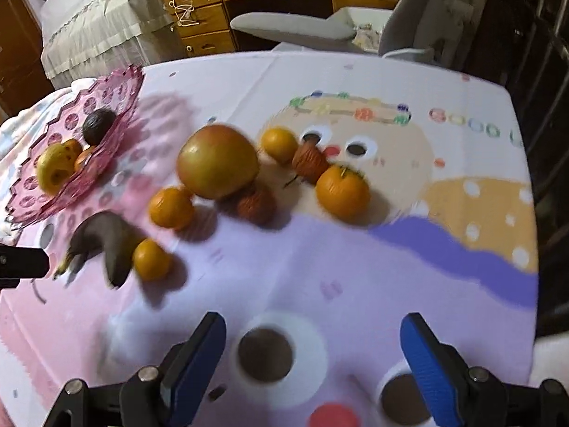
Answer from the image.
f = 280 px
If a horizontal line sweeps down the photo from its top edge, which would it touch first, the dark avocado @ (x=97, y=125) or the small orange @ (x=344, y=194)? the dark avocado
If the photo is rotated 180 degrees, on which side of the dark avocado does the small orange @ (x=344, y=194) appear, left or right? left
If the dark avocado and the small orange @ (x=344, y=194) were both pushed rightward across the camera's view, which of the dark avocado or the small orange @ (x=344, y=194) would be in the lead? the small orange
If the picture loses rows of pixels from its bottom, does the small orange @ (x=344, y=194) outlast the dark avocado? no
